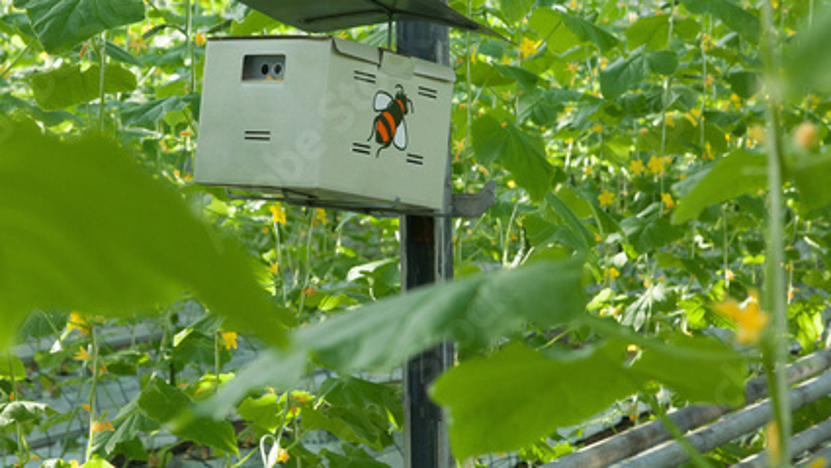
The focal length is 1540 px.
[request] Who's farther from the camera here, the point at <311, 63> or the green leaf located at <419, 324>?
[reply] Looks like the point at <311, 63>.
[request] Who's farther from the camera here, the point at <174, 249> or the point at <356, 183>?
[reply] Looks like the point at <356, 183>.
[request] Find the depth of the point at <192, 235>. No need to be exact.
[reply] The point at <192, 235> sits about 720 mm away.
